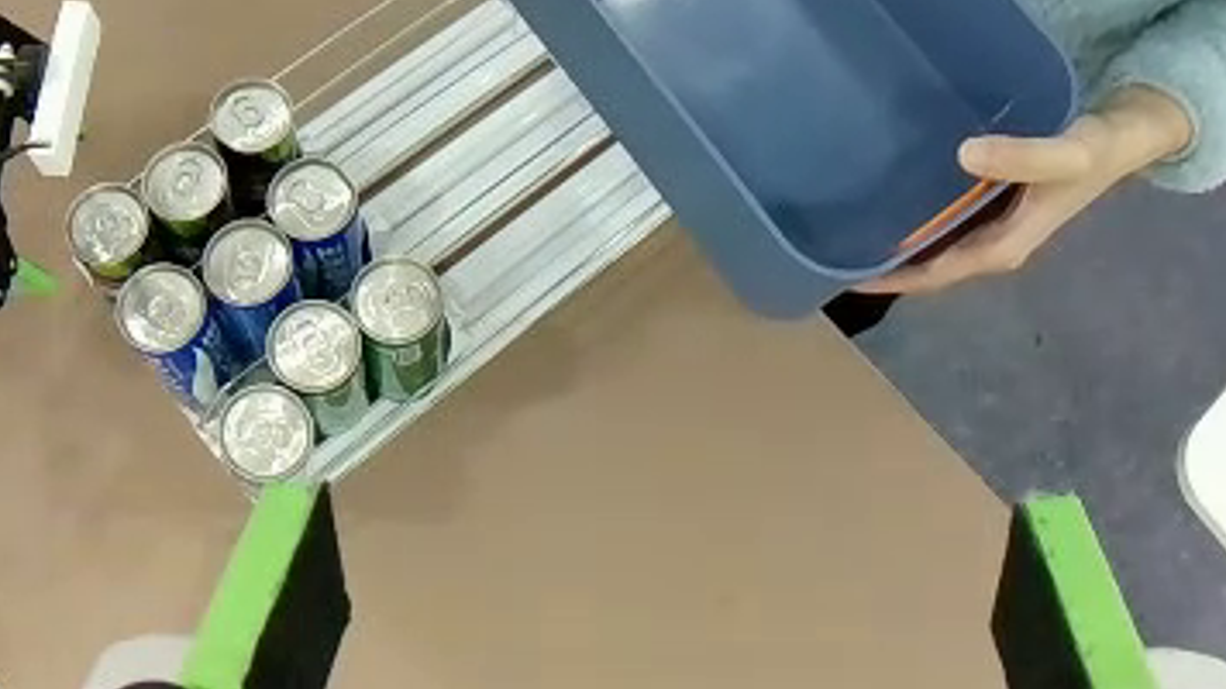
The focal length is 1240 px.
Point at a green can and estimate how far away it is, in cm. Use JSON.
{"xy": [401, 318], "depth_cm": 66.7}
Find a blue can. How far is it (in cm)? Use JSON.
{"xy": [249, 273], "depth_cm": 66.3}
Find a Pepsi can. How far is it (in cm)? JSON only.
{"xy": [163, 315], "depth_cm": 64.4}
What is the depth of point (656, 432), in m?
0.802
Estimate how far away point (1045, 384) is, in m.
1.831
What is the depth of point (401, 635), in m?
0.724
